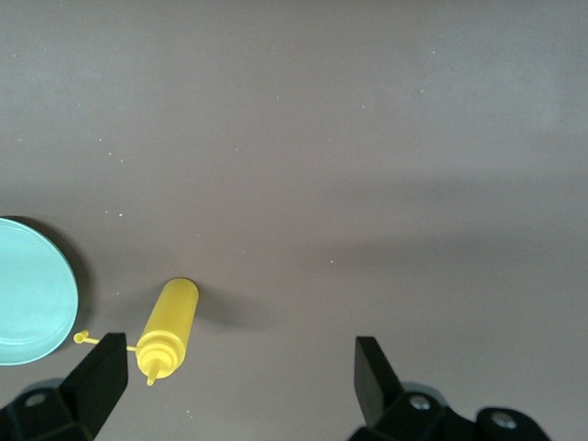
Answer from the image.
- pre-approach end effector alignment for the yellow bottle located at (162, 346): Left by 90 millimeters and down by 99 millimeters.
- estimated depth of the yellow bottle located at (162, 346): 365 millimeters.
